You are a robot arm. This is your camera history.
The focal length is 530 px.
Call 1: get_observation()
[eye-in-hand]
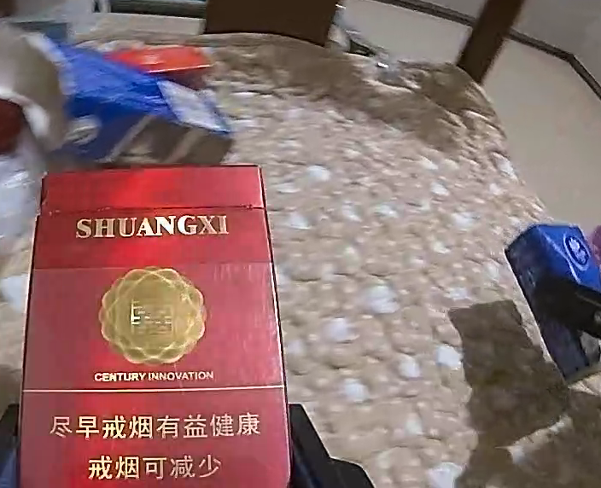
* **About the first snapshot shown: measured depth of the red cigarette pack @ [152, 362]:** 0.099 meters
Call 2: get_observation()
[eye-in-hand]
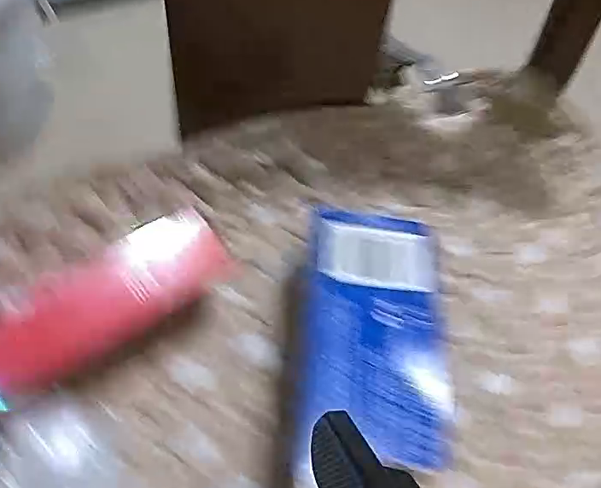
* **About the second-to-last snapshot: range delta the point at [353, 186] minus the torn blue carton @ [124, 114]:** 0.099 meters
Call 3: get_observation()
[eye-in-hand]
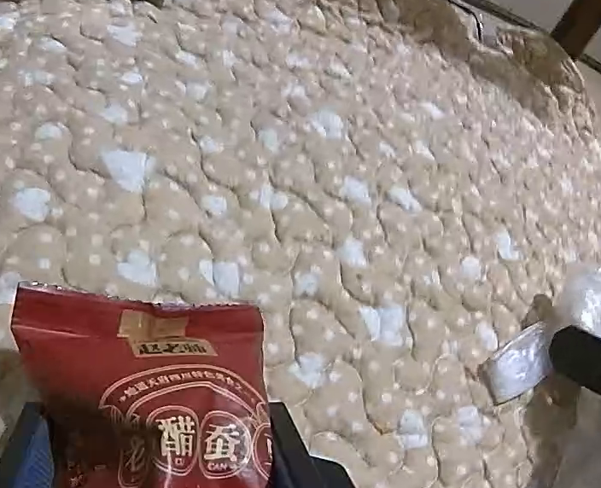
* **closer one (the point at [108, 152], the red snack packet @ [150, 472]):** the red snack packet @ [150, 472]
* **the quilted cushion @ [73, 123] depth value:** 0.175 meters
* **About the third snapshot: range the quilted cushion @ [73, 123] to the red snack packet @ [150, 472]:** 0.137 meters
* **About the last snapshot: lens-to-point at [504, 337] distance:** 0.204 meters
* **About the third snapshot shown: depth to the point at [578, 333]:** 0.184 meters
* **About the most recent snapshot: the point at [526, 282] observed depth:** 0.229 meters
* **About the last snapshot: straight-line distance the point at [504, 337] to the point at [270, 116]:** 0.134 meters
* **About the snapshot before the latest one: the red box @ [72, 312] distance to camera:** 0.145 meters
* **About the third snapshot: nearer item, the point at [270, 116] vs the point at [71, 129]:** the point at [71, 129]
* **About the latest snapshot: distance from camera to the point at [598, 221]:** 0.298 meters
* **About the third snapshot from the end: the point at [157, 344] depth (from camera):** 0.101 meters
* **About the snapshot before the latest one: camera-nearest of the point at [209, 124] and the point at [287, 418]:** the point at [287, 418]
